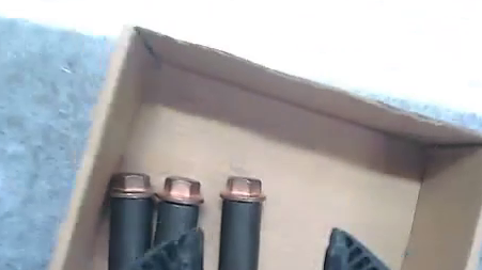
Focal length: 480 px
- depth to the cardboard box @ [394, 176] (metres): 0.23
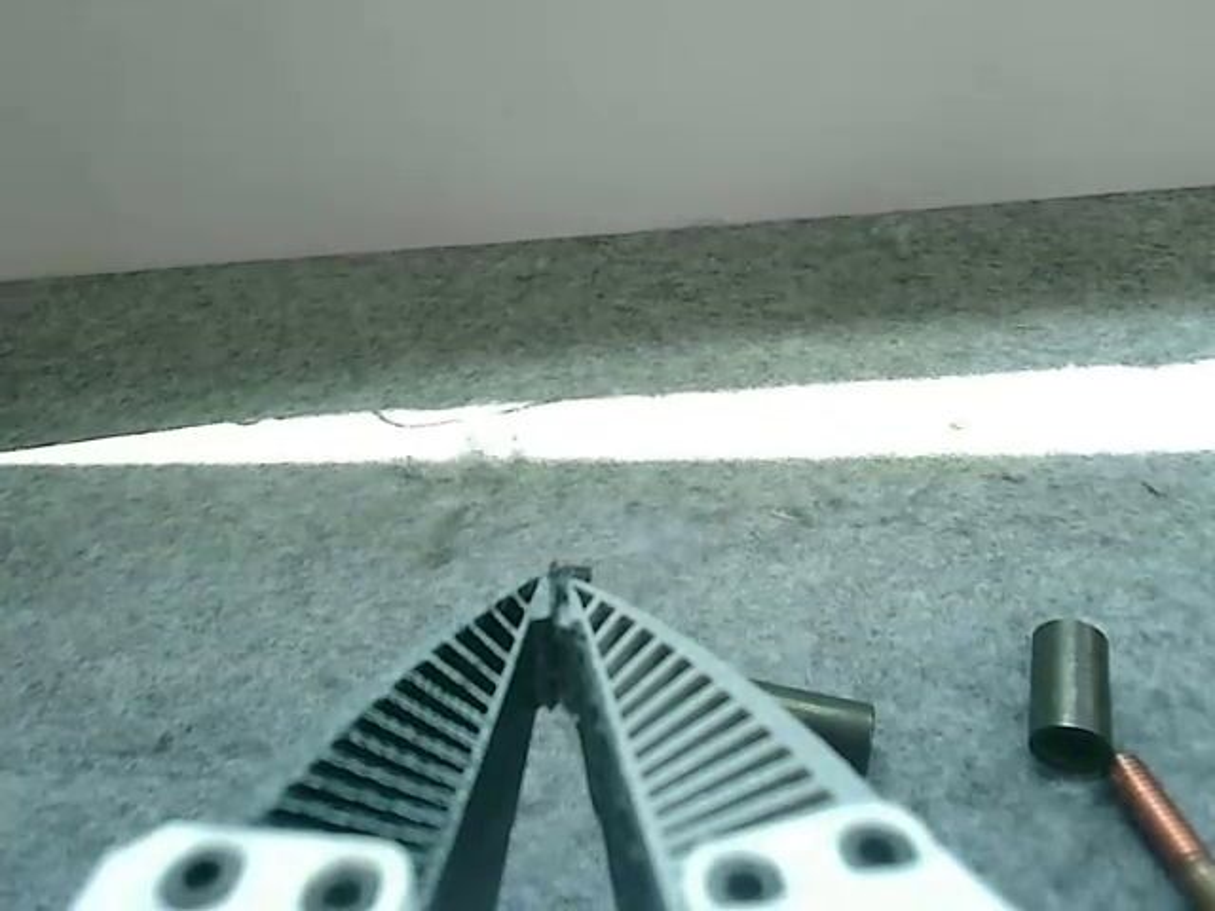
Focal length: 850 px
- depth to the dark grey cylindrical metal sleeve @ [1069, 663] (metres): 0.21
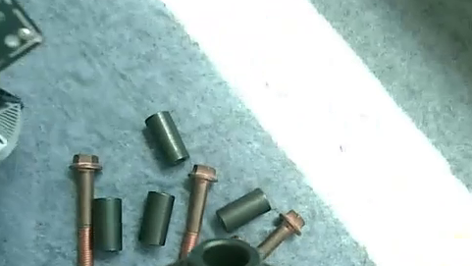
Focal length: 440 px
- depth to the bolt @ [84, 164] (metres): 0.28
